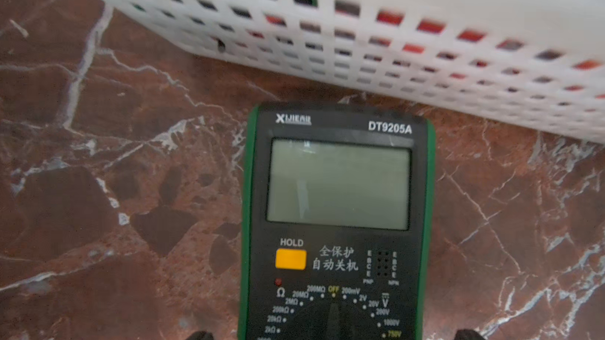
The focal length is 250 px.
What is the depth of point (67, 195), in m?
0.128
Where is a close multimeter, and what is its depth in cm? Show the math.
Pixel: (338, 166)
Edges: (242, 262), (424, 272)
Apparent size = sqrt((424 - 242)^2 + (272 - 262)^2) = 182 px
Physical size ≈ 7.9 cm
Depth = focal length * physical size / apparent size = 250 * 7.9 / 182 = 10.9 cm
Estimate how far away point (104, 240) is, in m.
0.127
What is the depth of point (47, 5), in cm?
13.5
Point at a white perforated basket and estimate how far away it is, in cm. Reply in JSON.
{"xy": [563, 58], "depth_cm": 6.4}
